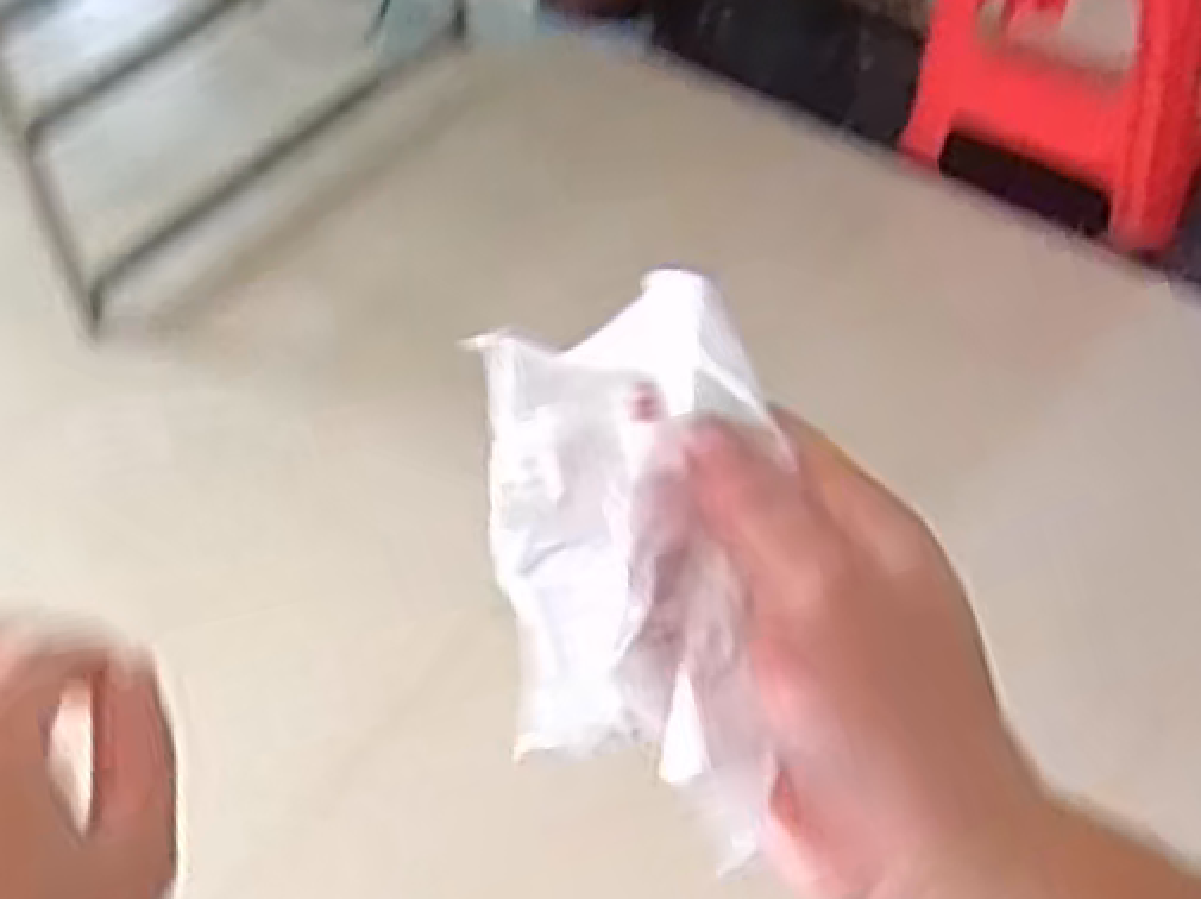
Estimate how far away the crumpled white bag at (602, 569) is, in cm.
36.0
